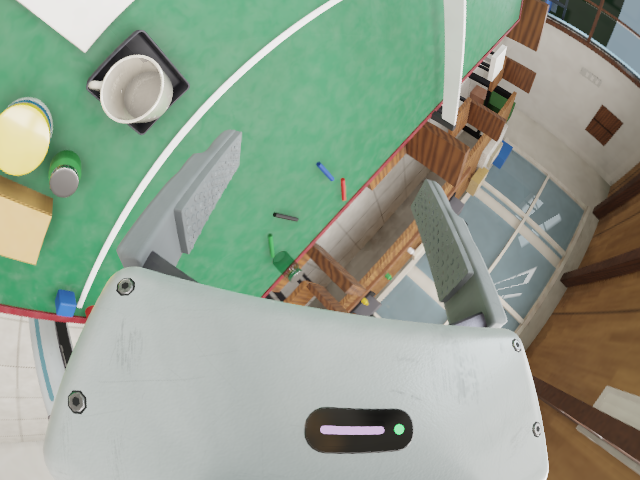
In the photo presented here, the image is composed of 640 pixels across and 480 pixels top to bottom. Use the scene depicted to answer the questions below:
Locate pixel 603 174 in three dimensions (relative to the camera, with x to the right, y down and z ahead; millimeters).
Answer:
(5647, -1305, 2885)

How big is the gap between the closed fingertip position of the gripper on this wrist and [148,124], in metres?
0.359

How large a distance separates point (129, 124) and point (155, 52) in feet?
0.397

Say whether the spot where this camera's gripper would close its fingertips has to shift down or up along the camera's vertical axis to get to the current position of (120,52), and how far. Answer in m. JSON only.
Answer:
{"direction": "up", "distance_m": 0.234}

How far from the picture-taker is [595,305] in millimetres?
1918

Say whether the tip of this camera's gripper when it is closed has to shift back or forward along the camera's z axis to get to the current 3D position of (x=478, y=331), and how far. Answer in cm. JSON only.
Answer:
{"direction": "back", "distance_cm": 8.5}

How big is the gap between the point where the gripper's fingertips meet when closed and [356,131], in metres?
0.724

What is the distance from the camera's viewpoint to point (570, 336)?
6.880 ft

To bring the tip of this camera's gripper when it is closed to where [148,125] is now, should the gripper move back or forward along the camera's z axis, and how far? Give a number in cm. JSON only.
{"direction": "forward", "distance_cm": 17.9}

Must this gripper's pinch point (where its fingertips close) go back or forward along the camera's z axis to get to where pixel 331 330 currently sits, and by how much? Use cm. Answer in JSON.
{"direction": "back", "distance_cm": 9.4}

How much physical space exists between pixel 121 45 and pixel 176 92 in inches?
5.03

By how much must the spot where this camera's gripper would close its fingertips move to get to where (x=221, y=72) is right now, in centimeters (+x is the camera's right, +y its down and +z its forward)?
(-18.4, -26.2, 24.1)

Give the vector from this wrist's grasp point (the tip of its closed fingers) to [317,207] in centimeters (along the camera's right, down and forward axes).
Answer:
(-1.6, -7.8, 79.8)

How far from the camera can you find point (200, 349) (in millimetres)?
38

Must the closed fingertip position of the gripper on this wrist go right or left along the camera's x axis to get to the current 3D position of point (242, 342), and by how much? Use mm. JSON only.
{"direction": "left", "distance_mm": 21}

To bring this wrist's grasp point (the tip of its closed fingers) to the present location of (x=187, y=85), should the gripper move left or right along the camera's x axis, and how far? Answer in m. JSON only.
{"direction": "left", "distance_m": 0.212}

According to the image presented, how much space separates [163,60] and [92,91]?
12.5cm

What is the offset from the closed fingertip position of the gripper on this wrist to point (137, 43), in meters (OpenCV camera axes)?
(-0.276, -0.251, 0.101)

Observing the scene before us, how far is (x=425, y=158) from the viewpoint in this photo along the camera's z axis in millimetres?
1650

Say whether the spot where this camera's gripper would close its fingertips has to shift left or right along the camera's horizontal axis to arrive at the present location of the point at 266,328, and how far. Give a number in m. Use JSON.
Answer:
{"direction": "left", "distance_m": 0.017}
